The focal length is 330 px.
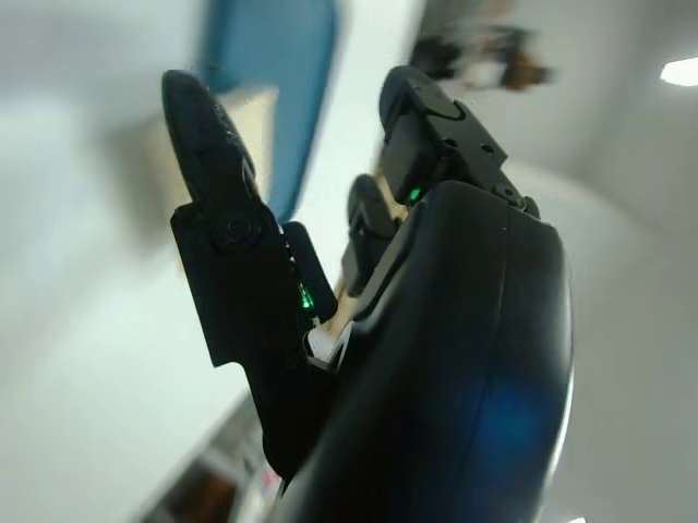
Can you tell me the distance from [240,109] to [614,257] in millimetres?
4284

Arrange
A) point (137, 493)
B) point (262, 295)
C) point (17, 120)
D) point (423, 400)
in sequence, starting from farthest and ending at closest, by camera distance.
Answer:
point (137, 493)
point (17, 120)
point (262, 295)
point (423, 400)

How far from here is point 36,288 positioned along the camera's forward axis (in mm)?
172

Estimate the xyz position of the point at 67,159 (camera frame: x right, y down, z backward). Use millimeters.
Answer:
(-131, -47, -157)

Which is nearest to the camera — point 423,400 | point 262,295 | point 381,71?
point 423,400

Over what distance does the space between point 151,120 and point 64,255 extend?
3.49 inches

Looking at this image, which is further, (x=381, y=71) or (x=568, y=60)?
(x=568, y=60)

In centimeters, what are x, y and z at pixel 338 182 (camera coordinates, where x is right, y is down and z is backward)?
(0.2, -11.2, -50.1)

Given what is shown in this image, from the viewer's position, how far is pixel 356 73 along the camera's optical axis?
0.407 m

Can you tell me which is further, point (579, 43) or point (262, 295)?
point (579, 43)

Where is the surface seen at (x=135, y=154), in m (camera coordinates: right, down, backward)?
(-0.117, -0.059, -0.189)

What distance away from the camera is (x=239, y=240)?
74 millimetres

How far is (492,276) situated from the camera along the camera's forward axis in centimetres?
6.4

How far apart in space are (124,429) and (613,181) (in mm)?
4707

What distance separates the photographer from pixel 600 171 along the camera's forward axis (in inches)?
146.92

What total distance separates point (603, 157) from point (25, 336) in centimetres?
486.6

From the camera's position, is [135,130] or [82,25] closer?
[82,25]

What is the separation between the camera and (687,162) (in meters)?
2.978

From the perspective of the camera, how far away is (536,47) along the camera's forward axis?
129.73 inches

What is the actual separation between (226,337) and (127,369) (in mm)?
250

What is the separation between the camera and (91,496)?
285 mm

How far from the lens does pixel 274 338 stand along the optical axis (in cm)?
7.1

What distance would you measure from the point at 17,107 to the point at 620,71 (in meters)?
4.899
